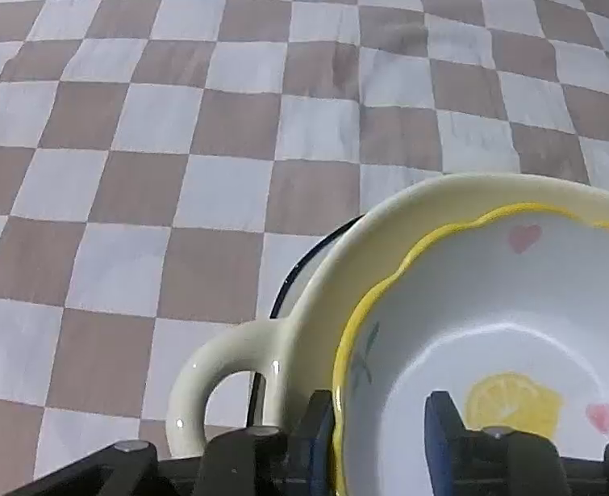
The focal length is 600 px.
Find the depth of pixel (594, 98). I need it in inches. 12.2 inches or so.
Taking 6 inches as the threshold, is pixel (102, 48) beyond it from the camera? Yes.
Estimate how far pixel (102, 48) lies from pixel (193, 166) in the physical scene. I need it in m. My estimate is 0.105 meters.
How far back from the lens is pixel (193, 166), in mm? I'd say 271 millimeters.
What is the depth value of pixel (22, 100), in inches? Looks like 11.5 inches.
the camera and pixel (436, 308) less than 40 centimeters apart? Yes.
